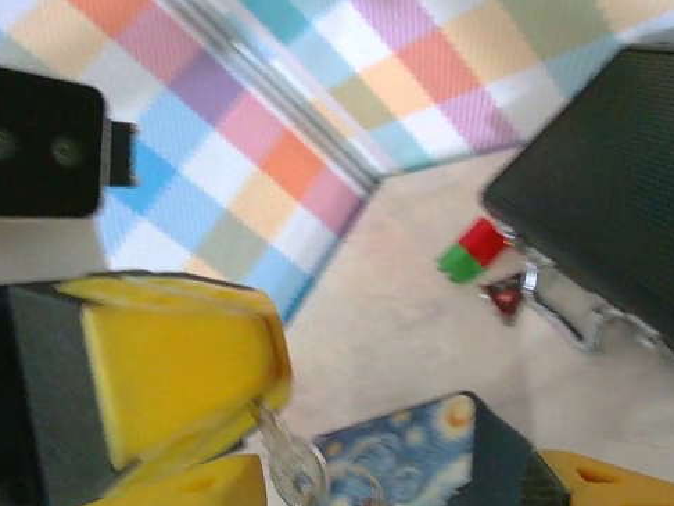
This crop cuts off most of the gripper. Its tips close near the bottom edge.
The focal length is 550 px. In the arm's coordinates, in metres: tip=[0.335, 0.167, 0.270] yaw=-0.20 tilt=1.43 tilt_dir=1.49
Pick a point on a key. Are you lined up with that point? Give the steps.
Key: at (279, 459)
Where the gripper would land if lowered vertically: below the picture
Offset right in the picture ≈ -0.032 m
Offset up in the picture ≈ 0.019 m
Picture right, in the arm's axes = (cos(yaw), sin(yaw)) = (cos(-0.20), sin(-0.20)) = (0.980, -0.199)
Picture up, in the arm's axes = (-sin(yaw), cos(yaw)) = (0.199, 0.980)
Move = offset right × picture right + offset up × picture up = -0.032 × (0.980, -0.199) + 0.019 × (0.199, 0.980) = (-0.028, 0.025) m
Target = tip + move = (0.335, 0.167) + (-0.028, 0.025) = (0.307, 0.192) m
Length of the move = √((-0.028)² + 0.025²) = 0.038 m
Lined up (within 0.02 m)? 0.038 ≥ 0.02, so no
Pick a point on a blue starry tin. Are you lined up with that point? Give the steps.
Blue starry tin: at (504, 498)
Where the gripper would land if lowered vertically: below the picture
Offset right in the picture ≈ -0.091 m
Offset up in the picture ≈ 0.133 m
Picture right, in the arm's axes = (cos(yaw), sin(yaw)) = (cos(-0.20), sin(-0.20)) = (0.980, -0.199)
Picture up, in the arm's axes = (-sin(yaw), cos(yaw)) = (0.199, 0.980)
Move = offset right × picture right + offset up × picture up = -0.091 × (0.980, -0.199) + 0.133 × (0.199, 0.980) = (-0.063, 0.148) m
Target = tip + move = (0.335, 0.167) + (-0.063, 0.148) = (0.272, 0.315) m
Length of the move = √((-0.063)² + 0.148²) = 0.161 m
Lined up (within 0.02 m)? 0.161 ≥ 0.02, so no
